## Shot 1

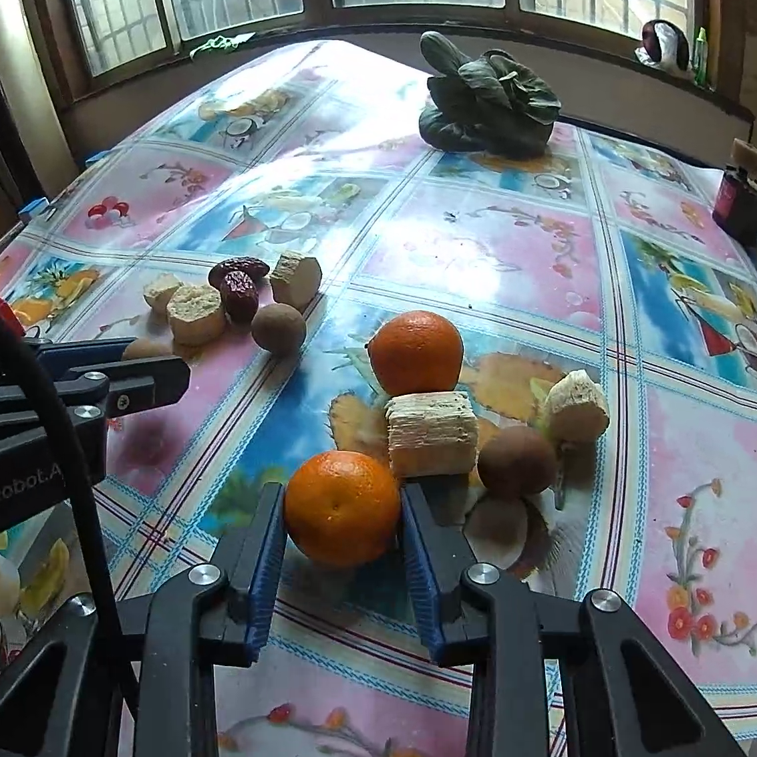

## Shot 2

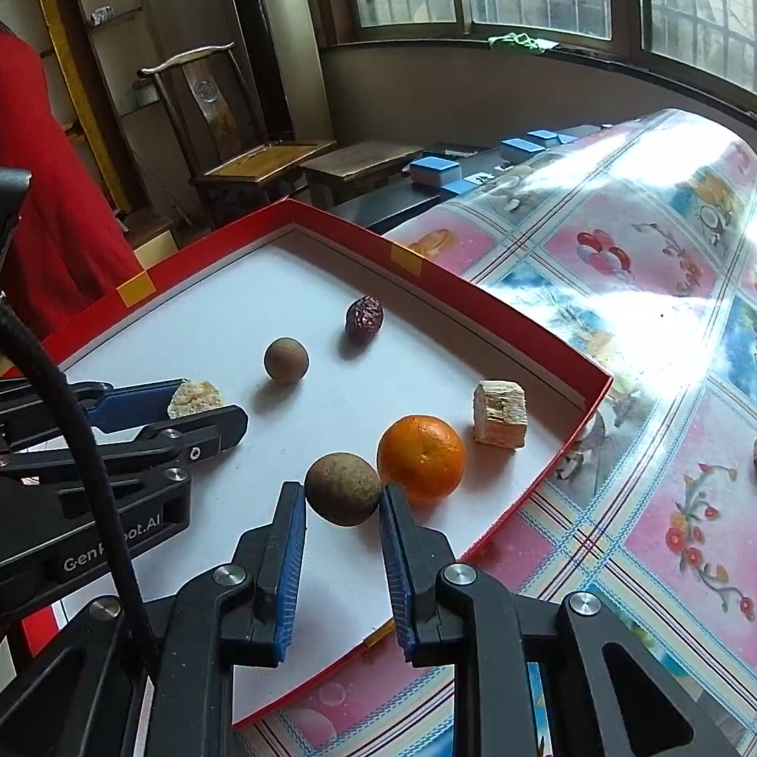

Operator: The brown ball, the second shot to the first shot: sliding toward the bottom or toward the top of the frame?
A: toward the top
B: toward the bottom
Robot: A
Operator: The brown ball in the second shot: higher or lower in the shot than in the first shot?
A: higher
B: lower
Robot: B
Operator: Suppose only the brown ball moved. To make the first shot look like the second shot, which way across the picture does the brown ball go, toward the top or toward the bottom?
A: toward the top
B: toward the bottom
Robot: B
